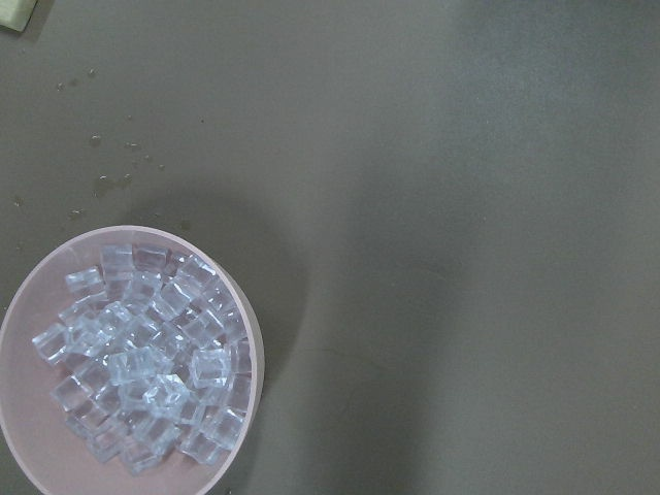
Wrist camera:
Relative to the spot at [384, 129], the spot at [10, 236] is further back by 6.4 cm.
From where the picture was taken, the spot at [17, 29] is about 48.0 cm away.
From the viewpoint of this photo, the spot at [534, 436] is 35.5 cm away.
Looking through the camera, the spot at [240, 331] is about 34.6 cm away.
